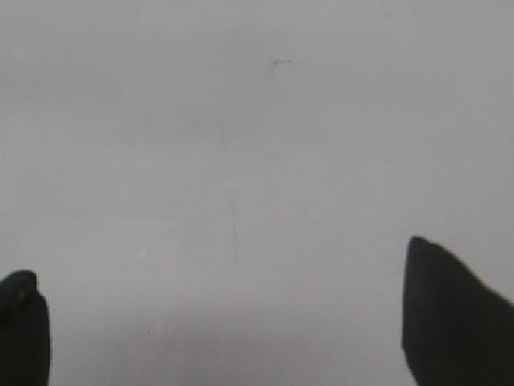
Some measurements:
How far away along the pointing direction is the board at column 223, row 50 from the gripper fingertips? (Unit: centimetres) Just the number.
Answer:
18.2
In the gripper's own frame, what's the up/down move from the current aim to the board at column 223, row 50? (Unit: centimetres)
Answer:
up 1.4
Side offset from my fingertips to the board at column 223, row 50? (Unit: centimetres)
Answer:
left 0.2
